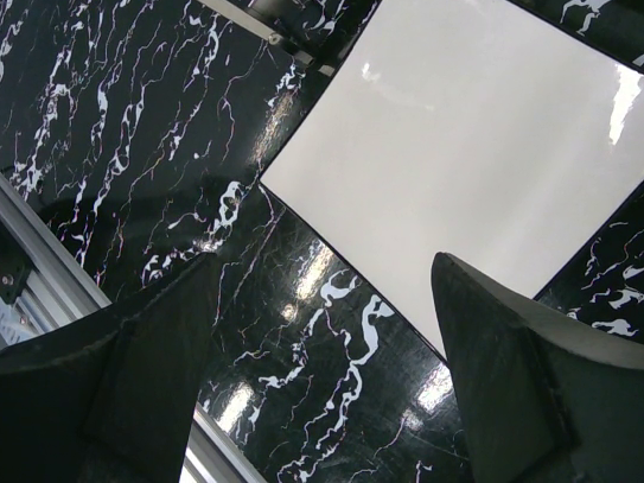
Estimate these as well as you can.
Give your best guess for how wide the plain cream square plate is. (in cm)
20.5 cm.
